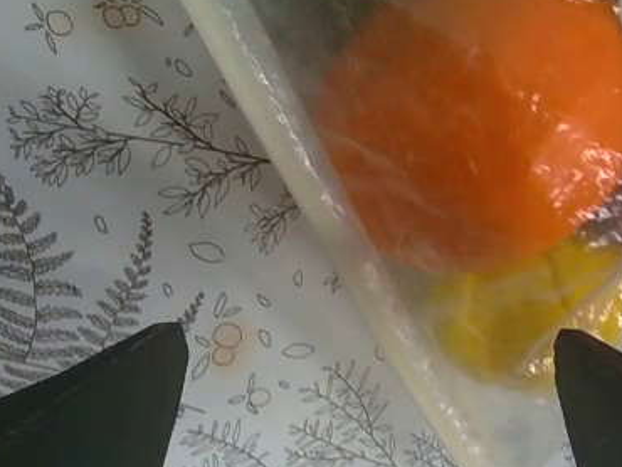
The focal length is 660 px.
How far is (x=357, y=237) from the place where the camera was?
0.160 m

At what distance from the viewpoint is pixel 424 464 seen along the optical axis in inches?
9.55

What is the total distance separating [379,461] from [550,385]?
0.075 m

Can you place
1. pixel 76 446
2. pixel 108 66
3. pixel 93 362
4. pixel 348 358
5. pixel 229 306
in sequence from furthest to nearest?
pixel 348 358 > pixel 229 306 > pixel 108 66 > pixel 93 362 > pixel 76 446

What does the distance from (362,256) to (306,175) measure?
26 millimetres

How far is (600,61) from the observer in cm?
12.8

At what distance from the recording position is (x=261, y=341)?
204mm

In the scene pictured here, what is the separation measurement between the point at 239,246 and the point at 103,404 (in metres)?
0.091

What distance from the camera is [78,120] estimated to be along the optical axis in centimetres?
17.2

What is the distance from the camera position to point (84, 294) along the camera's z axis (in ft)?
0.592

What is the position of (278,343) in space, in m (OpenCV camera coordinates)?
(-0.010, 0.035, 0.207)

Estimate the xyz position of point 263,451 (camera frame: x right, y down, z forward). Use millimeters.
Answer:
(-15, 70, 212)

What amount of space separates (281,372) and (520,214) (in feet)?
0.338

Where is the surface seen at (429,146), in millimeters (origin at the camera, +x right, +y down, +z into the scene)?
(25, -18, 136)

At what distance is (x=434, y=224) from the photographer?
144 millimetres

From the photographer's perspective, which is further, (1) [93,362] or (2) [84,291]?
(2) [84,291]

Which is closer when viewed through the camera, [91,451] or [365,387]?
[91,451]

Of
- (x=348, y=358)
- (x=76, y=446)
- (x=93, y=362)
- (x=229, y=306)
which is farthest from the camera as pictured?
(x=348, y=358)

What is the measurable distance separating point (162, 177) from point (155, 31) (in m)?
0.037

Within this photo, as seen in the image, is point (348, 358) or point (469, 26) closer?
point (469, 26)

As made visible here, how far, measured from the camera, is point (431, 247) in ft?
0.494

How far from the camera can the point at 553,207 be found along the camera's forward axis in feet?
0.442

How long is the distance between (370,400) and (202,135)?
107mm
